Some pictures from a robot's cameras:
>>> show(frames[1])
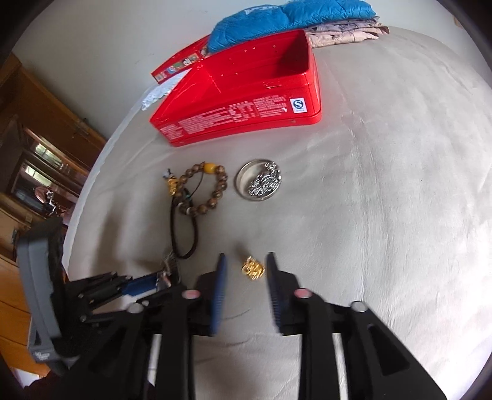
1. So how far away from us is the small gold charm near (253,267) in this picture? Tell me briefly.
It's roughly 15.2 cm from the lens.
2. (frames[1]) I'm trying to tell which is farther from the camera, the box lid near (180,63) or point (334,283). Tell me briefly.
Farther: the box lid near (180,63)
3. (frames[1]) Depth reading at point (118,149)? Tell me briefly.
Depth: 48.3 cm.
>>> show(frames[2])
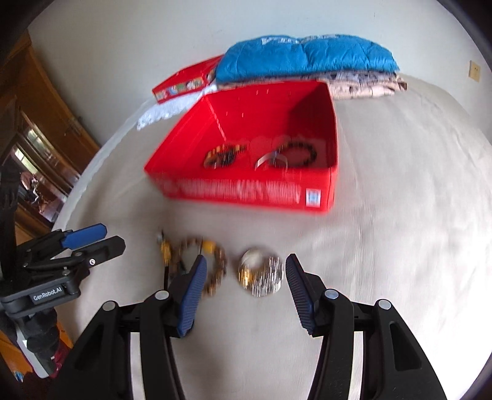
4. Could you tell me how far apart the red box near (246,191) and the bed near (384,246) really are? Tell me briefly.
That's roughly 16.5 cm.
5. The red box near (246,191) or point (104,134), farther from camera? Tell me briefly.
Point (104,134) is the farther one.
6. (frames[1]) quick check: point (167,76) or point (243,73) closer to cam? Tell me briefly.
Point (243,73) is the nearer one.
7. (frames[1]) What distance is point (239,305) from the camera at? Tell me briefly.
14.6 cm from the camera.
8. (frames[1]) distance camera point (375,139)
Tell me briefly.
Somewhere near 15.3 cm.
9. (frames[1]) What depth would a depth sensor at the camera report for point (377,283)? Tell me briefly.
The depth is 10.8 cm.
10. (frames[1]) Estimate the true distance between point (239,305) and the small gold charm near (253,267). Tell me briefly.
Estimated: 3.6 cm.
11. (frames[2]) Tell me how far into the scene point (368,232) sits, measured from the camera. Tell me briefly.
Somewhere near 17.3 cm.
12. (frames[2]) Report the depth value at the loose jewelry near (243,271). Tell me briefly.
That's 18.7 cm.
